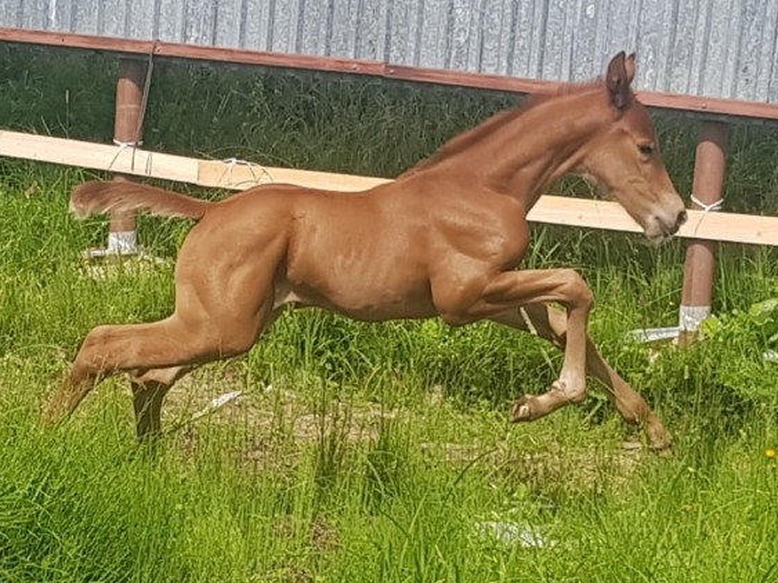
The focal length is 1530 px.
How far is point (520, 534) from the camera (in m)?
5.309
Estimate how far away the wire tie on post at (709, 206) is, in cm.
887.5
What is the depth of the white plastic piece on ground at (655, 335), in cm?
860.9
